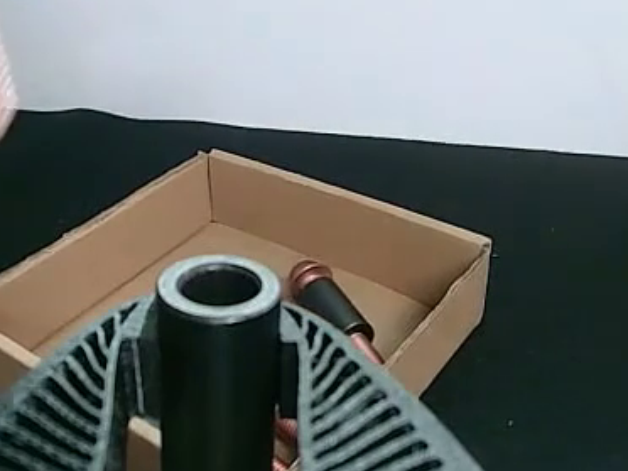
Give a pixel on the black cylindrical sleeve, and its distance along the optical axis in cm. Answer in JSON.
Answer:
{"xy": [220, 397], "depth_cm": 11.8}

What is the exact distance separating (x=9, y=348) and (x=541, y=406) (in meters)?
0.218

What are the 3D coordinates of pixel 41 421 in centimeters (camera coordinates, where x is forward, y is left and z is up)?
(9.6, 3.5, -2.4)

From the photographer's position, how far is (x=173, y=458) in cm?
12.8

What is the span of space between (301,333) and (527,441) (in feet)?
0.735

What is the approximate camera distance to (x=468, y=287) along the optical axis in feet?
1.152

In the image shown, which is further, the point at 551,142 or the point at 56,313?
the point at 551,142

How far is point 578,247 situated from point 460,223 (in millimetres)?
65

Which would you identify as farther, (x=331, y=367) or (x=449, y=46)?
(x=449, y=46)

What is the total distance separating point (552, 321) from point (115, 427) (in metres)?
0.312

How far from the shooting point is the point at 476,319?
377mm

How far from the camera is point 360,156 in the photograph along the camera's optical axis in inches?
20.77

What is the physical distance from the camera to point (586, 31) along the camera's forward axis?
0.481 meters

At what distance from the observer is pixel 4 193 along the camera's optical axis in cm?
46.0

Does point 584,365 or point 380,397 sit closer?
point 380,397

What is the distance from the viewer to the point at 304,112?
21.63 inches

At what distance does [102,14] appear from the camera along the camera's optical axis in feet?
1.756

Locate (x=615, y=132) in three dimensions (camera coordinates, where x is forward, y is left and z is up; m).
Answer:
(0.513, -0.197, 0.068)
